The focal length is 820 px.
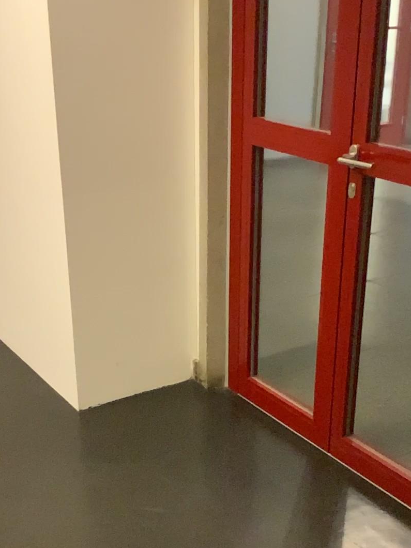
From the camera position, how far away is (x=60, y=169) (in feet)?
9.24

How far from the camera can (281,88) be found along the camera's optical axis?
3322mm

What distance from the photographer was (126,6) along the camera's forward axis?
111 inches

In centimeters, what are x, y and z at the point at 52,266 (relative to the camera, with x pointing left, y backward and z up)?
(58, -315, 3)

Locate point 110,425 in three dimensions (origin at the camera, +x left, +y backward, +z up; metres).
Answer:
(0.36, -3.07, -0.57)

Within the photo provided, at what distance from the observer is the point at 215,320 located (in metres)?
3.29

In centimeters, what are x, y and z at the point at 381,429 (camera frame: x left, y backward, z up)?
(-66, -300, -58)

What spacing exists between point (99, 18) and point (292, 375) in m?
1.68

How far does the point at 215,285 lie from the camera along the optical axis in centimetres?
325

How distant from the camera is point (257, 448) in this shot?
2.90 metres

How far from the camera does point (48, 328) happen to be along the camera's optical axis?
3316mm

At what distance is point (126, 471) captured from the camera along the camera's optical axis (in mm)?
2762

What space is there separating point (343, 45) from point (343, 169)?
13.8 inches

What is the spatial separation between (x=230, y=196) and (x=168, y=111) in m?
0.38

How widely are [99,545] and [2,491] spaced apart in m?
0.45

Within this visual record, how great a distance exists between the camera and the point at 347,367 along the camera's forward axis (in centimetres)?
272
